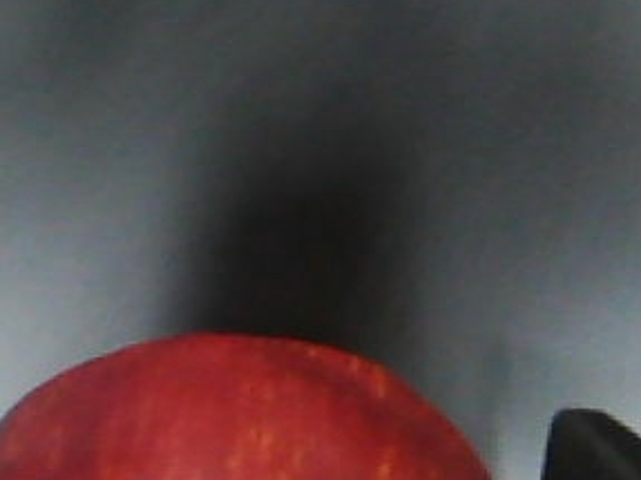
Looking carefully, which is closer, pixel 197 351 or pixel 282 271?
pixel 197 351

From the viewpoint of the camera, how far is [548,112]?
160mm

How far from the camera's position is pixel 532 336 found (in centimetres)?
16.5

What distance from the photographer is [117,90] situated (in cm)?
16.4

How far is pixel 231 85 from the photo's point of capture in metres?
0.16

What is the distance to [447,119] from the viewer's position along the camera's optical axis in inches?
6.35

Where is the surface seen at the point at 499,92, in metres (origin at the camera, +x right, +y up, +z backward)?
(0.025, 0.021, -0.160)

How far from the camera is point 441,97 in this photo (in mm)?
161

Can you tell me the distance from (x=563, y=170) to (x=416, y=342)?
0.03 m

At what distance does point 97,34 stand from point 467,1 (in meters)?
0.05

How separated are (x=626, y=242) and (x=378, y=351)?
3.8 centimetres

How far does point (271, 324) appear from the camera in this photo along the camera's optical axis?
16.8cm

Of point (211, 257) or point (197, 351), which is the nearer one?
point (197, 351)

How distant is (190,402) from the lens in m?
0.11

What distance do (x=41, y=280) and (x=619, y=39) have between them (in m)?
0.09

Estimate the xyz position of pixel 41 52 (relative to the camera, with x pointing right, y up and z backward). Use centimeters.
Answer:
(-4.2, 2.8, -16.5)

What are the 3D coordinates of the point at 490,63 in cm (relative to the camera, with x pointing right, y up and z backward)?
(2.4, 2.5, -16.0)

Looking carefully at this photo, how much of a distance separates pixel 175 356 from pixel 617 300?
3.00 inches

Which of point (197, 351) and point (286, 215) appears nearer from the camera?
point (197, 351)

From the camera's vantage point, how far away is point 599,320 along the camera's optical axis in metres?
0.16
